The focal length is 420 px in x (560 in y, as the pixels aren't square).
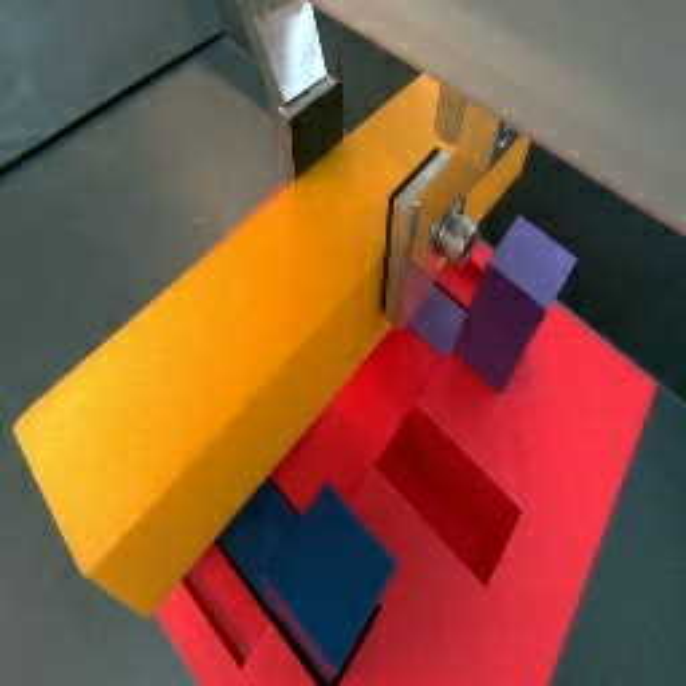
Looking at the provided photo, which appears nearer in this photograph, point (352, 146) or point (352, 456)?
point (352, 146)

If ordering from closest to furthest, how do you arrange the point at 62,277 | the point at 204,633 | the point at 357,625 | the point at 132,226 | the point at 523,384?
the point at 357,625
the point at 204,633
the point at 523,384
the point at 62,277
the point at 132,226

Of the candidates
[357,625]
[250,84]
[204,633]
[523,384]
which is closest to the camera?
[357,625]

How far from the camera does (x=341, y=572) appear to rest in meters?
0.13

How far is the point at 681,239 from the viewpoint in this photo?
248 millimetres

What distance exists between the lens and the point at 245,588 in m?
0.18

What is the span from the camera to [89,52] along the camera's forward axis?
371 mm

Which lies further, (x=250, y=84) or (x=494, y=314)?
(x=250, y=84)

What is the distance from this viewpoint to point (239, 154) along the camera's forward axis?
36.6 cm

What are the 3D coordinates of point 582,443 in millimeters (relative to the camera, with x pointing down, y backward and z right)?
(38, -207, 124)

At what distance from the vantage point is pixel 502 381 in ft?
0.69

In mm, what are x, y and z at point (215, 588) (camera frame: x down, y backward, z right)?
(81, -182, -52)

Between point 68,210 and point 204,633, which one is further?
point 68,210

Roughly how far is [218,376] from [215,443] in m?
0.01

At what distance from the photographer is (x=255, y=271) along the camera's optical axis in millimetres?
115

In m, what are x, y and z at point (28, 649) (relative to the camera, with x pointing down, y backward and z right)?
(0.114, -0.206, -0.152)

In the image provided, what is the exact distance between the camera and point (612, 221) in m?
0.27

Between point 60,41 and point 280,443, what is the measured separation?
391mm

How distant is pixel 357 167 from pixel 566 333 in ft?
0.54

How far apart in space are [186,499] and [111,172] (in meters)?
0.33

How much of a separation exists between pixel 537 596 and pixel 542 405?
0.236 ft

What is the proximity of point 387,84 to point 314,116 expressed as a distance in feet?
0.78

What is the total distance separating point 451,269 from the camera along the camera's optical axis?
10.45 inches
